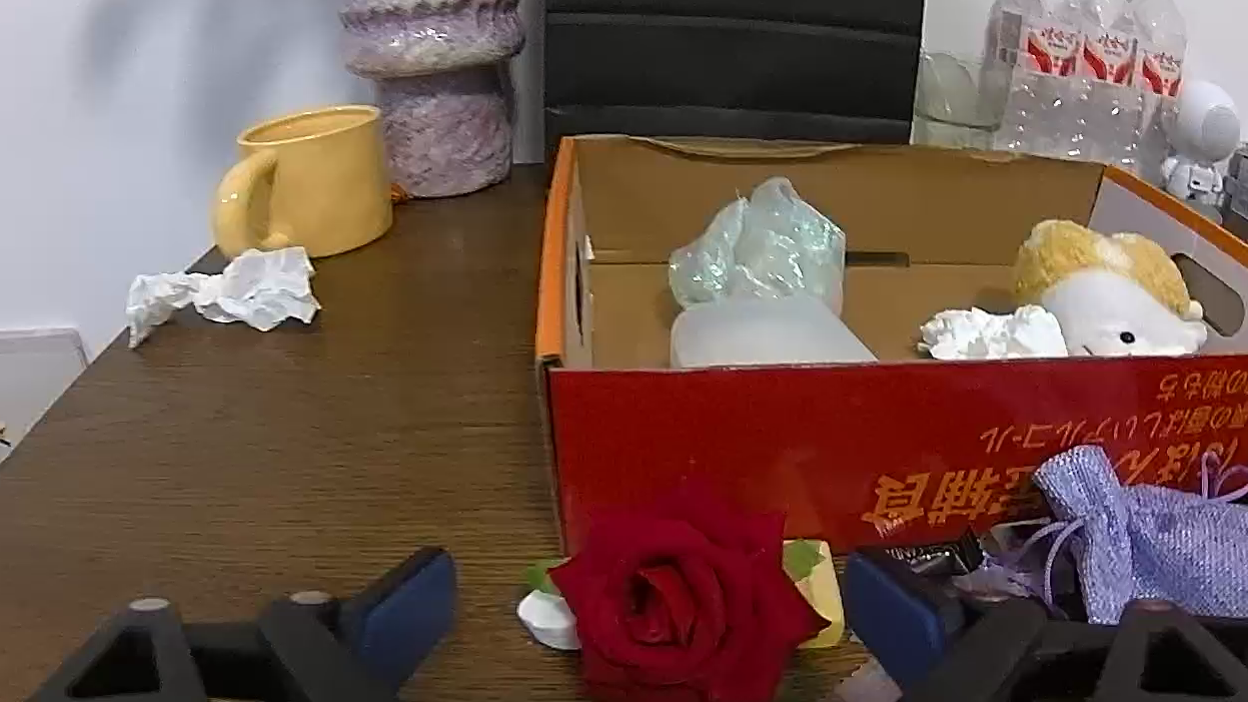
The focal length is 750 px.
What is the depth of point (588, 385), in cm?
17.6
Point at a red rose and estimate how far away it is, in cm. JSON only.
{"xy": [682, 605], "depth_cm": 15.1}
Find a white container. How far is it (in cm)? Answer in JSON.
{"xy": [767, 334], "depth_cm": 25.5}
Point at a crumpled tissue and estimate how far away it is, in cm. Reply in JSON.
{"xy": [992, 334], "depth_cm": 27.7}
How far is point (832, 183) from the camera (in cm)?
38.9
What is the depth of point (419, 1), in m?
0.425
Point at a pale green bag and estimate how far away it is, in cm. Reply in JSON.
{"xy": [762, 249], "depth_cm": 30.8}
